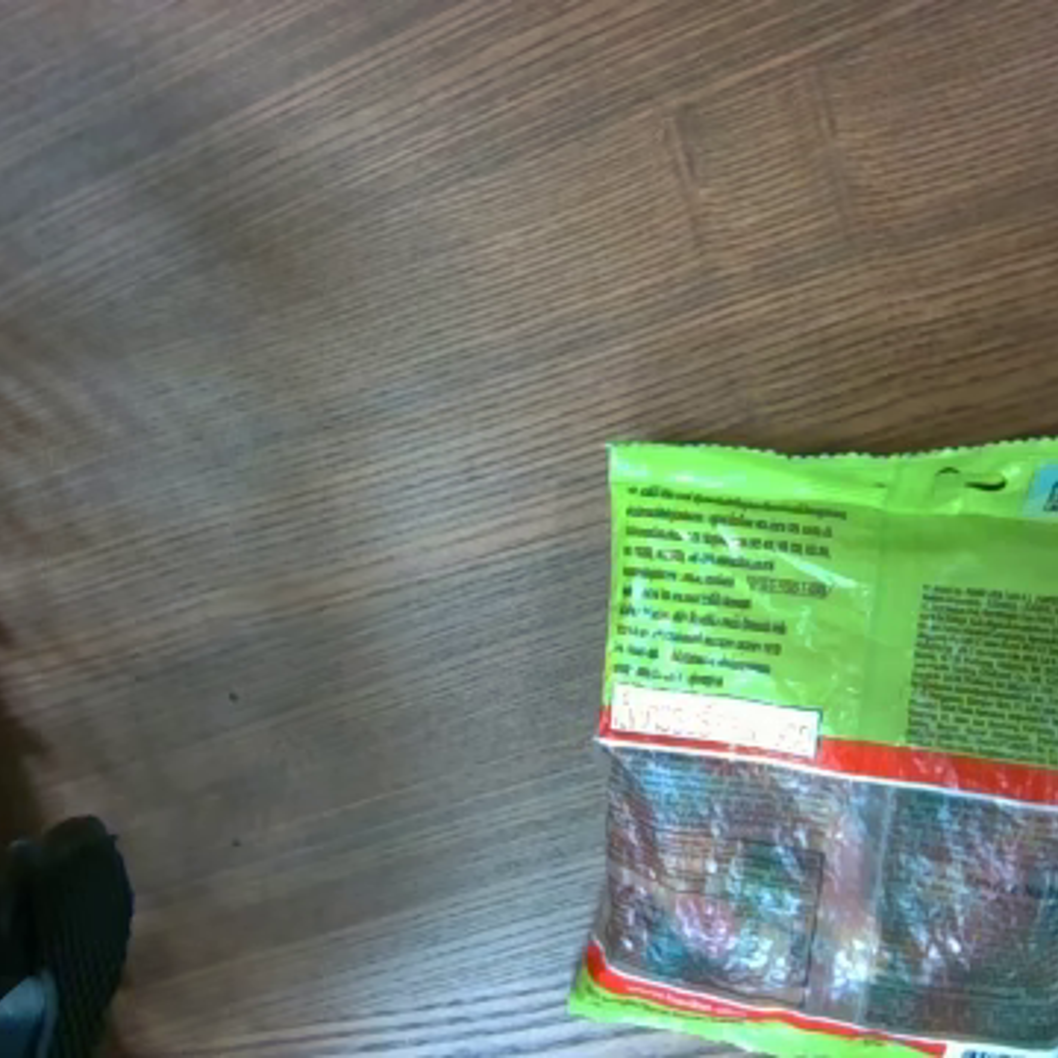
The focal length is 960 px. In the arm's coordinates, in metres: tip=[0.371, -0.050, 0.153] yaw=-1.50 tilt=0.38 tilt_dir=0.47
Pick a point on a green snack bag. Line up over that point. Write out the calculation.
Green snack bag: at (903, 618)
Going straight down, the gripper lands at: (693, 616)
Error right in the image ≈ 0.049 m
Error up in the image ≈ 0.002 m
Image right, in the arm's axes = (cos(yaw), sin(yaw)) = (cos(-1.50), sin(-1.50)) = (0.071, -0.997)
Image up, in the arm's axes = (-sin(yaw), cos(yaw)) = (0.997, 0.071)
Move = error right × image right + error up × image up = 0.049 × (0.071, -0.997) + 0.002 × (0.997, 0.071) = (0.005, -0.049) m
New position = tip + move = (0.371, -0.050) + (0.005, -0.049) = (0.376, -0.099) m
Length of the move = √(0.005² + (-0.049)²) = 0.049 m
Lined up to begin with (within 0.02 m)? 0.049 ≥ 0.02, so no
